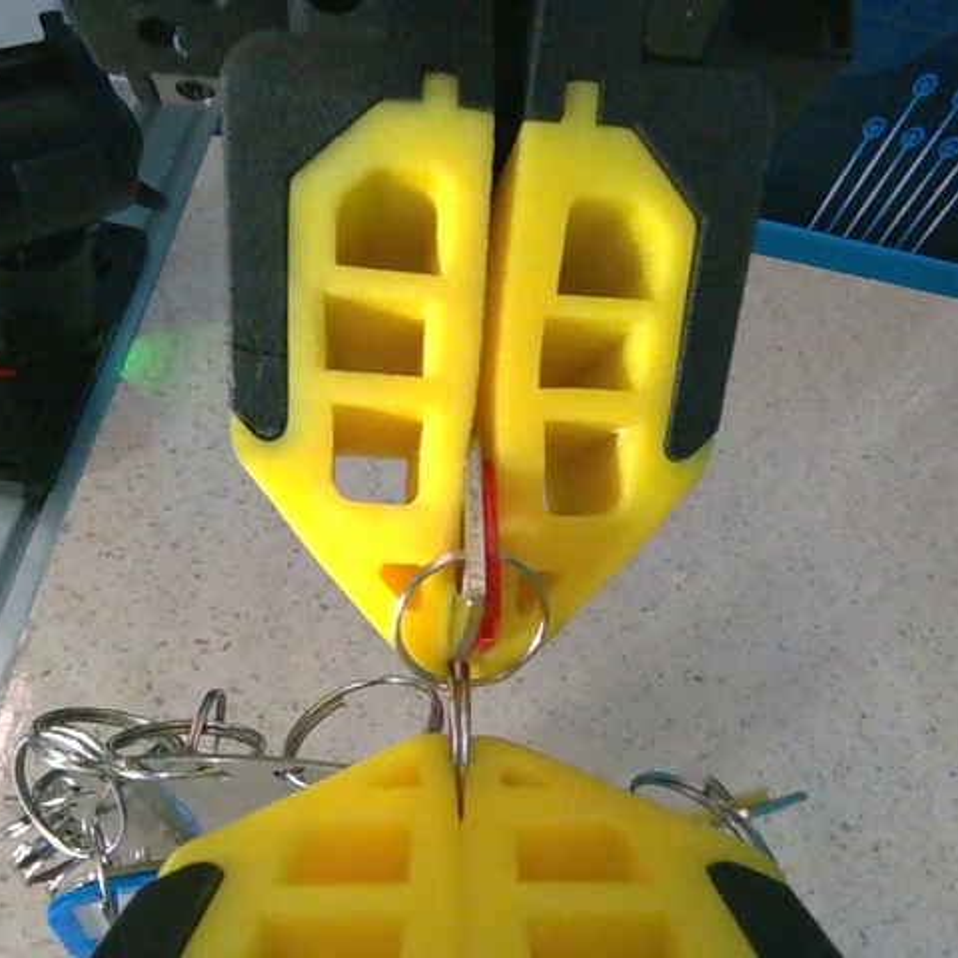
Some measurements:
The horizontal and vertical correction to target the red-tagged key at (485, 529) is 0.2cm right and 3.1cm up.
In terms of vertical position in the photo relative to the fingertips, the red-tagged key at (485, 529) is further up.
